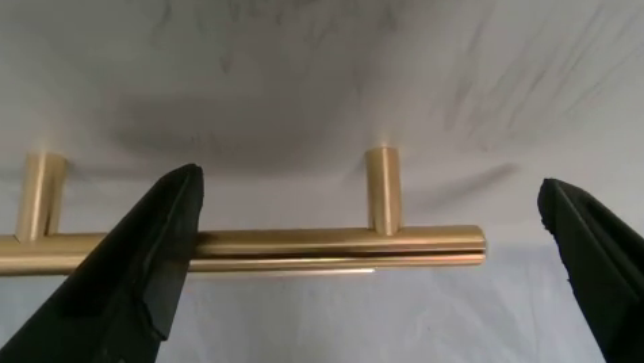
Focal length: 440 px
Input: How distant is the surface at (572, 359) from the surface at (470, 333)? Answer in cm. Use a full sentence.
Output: The direct distance between the surface at (470, 333) and the surface at (572, 359) works out to 12.6 centimeters.
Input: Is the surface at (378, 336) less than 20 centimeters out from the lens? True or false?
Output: false
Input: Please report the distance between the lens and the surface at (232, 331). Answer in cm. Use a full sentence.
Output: The picture puts the surface at (232, 331) at a depth of 50.5 centimeters.
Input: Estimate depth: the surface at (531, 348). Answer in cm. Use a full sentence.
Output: The z-distance from the camera to the surface at (531, 348) is 49.9 centimeters.
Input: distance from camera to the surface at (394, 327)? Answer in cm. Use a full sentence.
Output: The distance from the camera to the surface at (394, 327) is 50.4 centimeters.
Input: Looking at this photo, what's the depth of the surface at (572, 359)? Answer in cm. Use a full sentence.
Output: The surface at (572, 359) has a depth from the camera of 49.5 centimeters.
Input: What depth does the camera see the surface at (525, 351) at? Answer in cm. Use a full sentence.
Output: The surface at (525, 351) has a depth from the camera of 49.8 centimeters.
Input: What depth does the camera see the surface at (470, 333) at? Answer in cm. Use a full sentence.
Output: The distance from the camera to the surface at (470, 333) is 50.3 centimeters.
